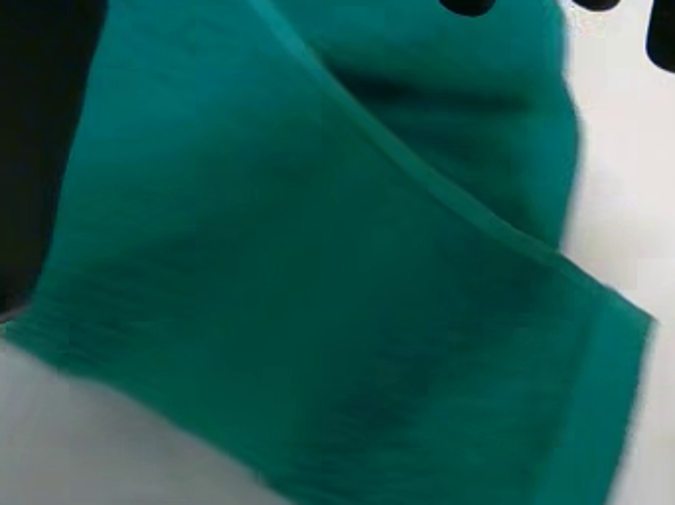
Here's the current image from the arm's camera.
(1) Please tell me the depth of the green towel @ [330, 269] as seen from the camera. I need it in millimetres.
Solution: 206 millimetres
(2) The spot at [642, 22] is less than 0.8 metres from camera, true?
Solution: yes
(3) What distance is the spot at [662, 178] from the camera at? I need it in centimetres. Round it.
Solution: 30 centimetres
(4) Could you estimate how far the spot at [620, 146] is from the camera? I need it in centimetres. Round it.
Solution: 30 centimetres
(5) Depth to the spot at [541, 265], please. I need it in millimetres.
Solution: 227 millimetres
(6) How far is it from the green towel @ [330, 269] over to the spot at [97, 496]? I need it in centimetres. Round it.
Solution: 8 centimetres
